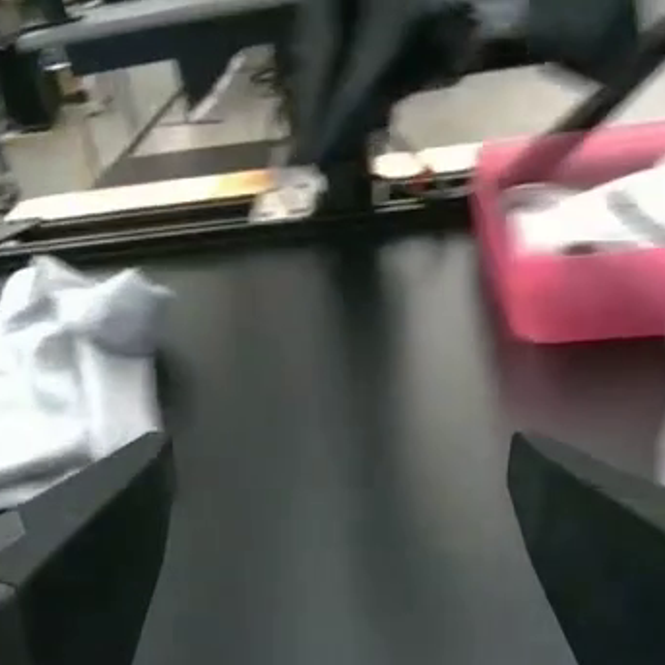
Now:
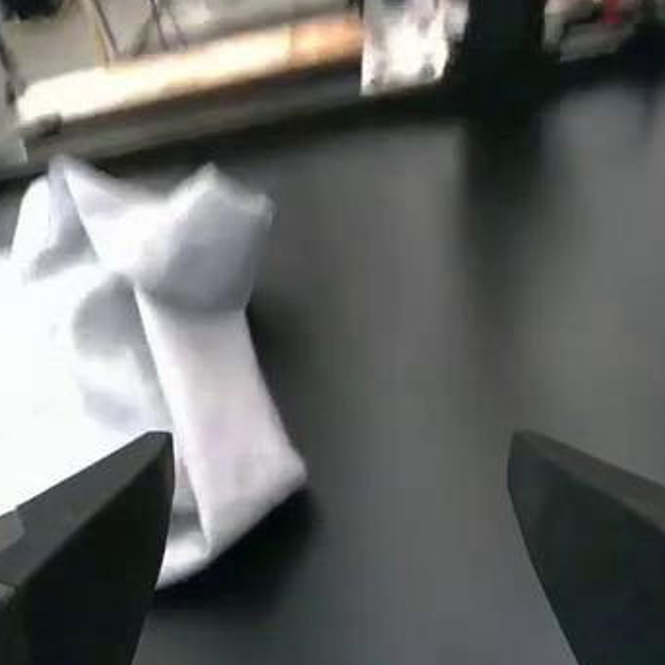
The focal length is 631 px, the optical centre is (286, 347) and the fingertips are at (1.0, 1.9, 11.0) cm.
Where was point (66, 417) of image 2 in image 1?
[23, 410]
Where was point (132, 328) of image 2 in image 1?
[73, 359]
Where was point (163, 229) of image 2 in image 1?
[100, 301]
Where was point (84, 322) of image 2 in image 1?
[41, 355]
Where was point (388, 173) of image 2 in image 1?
[261, 276]
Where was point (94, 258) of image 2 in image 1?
[53, 317]
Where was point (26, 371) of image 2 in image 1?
out of view
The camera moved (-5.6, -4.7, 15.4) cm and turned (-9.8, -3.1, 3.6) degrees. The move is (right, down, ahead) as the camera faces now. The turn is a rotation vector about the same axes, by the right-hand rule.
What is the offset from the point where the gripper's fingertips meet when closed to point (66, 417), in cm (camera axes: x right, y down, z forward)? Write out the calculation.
Same point in image 1: (23, 410)
Lens distortion: small
Corrected for the turn = (23, 410) rotated by (9.8, 3.1, -3.6) degrees = (64, 317)
Shift in y = 317 − 417 = -100 px
Pixels from centre = 317 − 347 = -30 px
Depth = (focal length × move down − pixels from centre × move ahead) ÷ shift = (631 × (-4.7) − (-30) × 15.4) ÷ (-100) = (-2965.7 − (-462)) ÷ (-100) = -2503.7 ÷ (-100) = 25.0 cm
Right of the camera = (x − centre x) × depth ÷ focal length = (66 − 286) × 25.0 ÷ 631 = -8.7 cm
Down from the camera = (y − centre y) × depth ÷ focal length = (417 − 347) × 25.0 ÷ 631 = 2.8 cm
From the fingertips = (right, down, depth) − fingertips = (-8.7, 2.8, 25.0) − (1.0, 1.9, 11.0) = (-9.7, 0.9, 14.0) cm
Between the fingers? no
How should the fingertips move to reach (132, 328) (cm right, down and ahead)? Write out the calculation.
Same point in image 1: (73, 359)
Lens distortion: small
Corrected for the turn = (73, 359) rotated by (9.8, 3.1, -3.6) degrees = (106, 263)
Shift in y = 263 − 328 = -65 px
Pixels from centre = 263 − 347 = -84 px
Depth = (focal length × move down − pixels from centre × move ahead) ÷ shift = (631 × (-4.7) − (-84) × 15.4) ÷ (-65) = (-2965.7 − (-1293.6)) ÷ (-65) = -1672.1 ÷ (-65) = 25.7 cm
Right of the camera = (x − centre x) × depth ÷ focal length = (132 − 286) × 25.7 ÷ 631 = -6.3 cm
Down from the camera = (y − centre y) × depth ÷ focal length = (328 − 347) × 25.7 ÷ 631 = -0.8 cm
From the fingertips = (right, down, depth) − fingertips = (-6.3, -0.8, 25.7) − (1.0, 1.9, 11.0) = (-7.3, -2.7, 14.7) cm
Between the fingers? no
